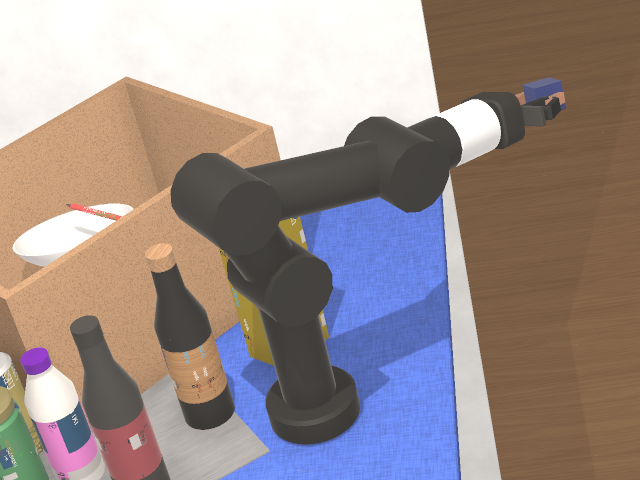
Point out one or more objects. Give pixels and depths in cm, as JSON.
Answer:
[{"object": "pen", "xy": [94, 211], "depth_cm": 170.9}]

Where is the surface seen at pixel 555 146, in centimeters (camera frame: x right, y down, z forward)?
(60.6, -24.1, 351.0)

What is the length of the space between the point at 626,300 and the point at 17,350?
173.4 centimetres

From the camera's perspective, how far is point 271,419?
4.983 ft

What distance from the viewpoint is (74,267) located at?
1514 mm

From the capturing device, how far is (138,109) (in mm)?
1861

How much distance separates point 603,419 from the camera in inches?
104.40

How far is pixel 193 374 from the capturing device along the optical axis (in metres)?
1.52

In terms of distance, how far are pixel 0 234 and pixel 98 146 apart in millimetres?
181

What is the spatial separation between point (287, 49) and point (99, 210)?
0.39m

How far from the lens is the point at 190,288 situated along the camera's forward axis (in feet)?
5.40

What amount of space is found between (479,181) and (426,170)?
6.762ft

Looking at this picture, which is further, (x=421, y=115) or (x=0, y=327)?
(x=421, y=115)

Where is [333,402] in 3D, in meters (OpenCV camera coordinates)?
(0.015, 0.179, 1.506)

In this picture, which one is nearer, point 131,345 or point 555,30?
point 131,345

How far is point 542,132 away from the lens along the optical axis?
11.744ft

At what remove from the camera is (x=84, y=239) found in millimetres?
1776

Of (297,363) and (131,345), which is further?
(131,345)
